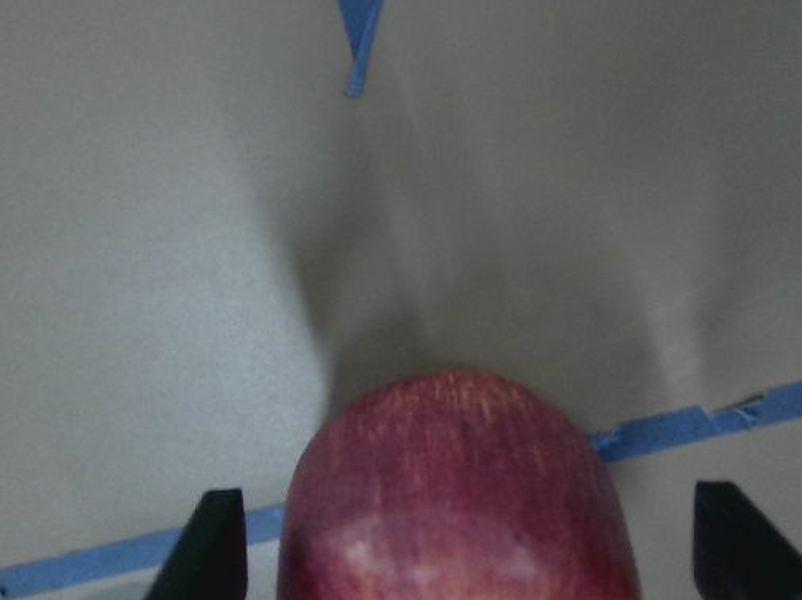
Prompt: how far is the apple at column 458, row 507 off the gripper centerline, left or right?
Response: Left: 3 millimeters.

